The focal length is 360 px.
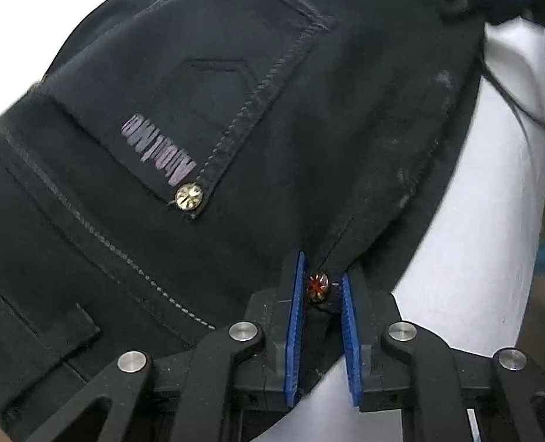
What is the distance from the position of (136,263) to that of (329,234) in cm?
6.8

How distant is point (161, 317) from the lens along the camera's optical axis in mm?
114

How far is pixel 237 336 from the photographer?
76mm

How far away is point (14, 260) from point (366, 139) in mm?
150

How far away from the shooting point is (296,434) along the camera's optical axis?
10.6 centimetres

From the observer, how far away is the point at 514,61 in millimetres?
160

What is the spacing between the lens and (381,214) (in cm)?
12.4

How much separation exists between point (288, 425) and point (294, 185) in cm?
8.5

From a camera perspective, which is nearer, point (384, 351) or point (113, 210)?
point (384, 351)

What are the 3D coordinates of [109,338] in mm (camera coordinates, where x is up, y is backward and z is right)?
(-41, -111, -57)

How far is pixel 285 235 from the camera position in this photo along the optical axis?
0.405 feet

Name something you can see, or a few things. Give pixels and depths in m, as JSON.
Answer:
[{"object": "white bed", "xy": [480, 214], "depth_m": 0.130}, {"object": "small red rivet", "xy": [317, 286], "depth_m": 0.114}, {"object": "back pocket", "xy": [234, 86], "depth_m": 0.145}]

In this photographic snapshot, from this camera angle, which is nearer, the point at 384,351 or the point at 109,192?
the point at 384,351

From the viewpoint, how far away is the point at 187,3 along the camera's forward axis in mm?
164

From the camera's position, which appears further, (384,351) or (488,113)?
(488,113)

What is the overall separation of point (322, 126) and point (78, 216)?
0.101 m

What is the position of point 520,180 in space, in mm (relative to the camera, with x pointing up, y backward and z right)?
(16, -135, 111)

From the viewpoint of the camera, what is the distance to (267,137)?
0.135 m
